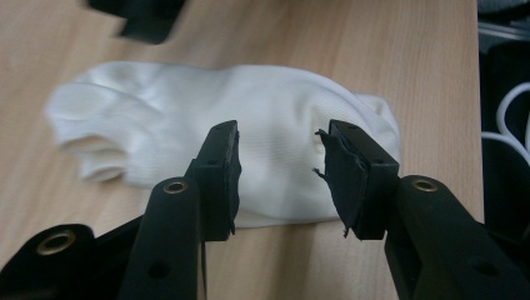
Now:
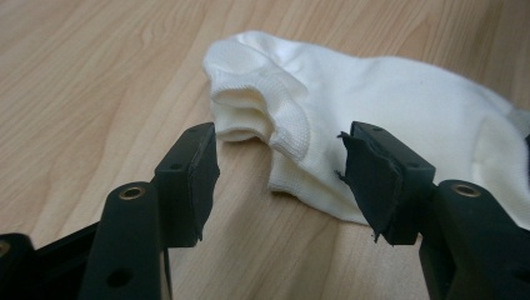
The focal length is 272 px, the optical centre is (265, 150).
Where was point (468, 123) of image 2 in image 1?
[301, 113]
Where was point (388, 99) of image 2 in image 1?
[238, 101]
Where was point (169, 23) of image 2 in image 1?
[36, 46]
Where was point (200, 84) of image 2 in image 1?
hidden
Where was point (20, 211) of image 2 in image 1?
out of view
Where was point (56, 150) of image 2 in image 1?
out of view
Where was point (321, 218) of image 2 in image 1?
hidden
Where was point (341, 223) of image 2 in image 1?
hidden
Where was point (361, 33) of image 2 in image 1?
[229, 32]
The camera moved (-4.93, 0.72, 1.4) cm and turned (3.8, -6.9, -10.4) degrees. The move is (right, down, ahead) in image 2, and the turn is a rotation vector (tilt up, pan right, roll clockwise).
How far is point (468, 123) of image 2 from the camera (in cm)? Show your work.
In image 1: (301, 113)
Lens distortion: small
With the camera's turn undone = (301, 113) rotated by (-3.8, 6.9, 10.4) degrees = (339, 141)
Parallax in x = 339 − 468 = -129 px
Pixels from centre = 339 − 265 = 74 px
Depth = (focal length × move right − pixels from centre × move ahead) ÷ parallax = (272 × (-4.93) − 74 × 1.4) ÷ (-129) = (-1340.96 − 103.6) ÷ (-129) = -1444.56 ÷ (-129) = 11.2 cm
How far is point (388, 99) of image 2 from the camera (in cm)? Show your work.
In image 1: (238, 101)
Lens distortion: small
With the camera's turn undone = (238, 101) rotated by (-3.8, 6.9, 10.4) degrees = (278, 118)
Parallax in x = 278 − 388 = -110 px
Pixels from centre = 278 − 265 = 13 px
Depth = (focal length × move right − pixels from centre × move ahead) ÷ parallax = (272 × (-4.93) − 13 × 1.4) ÷ (-110) = (-1340.96 − 18.2) ÷ (-110) = -1359.16 ÷ (-110) = 12.4 cm
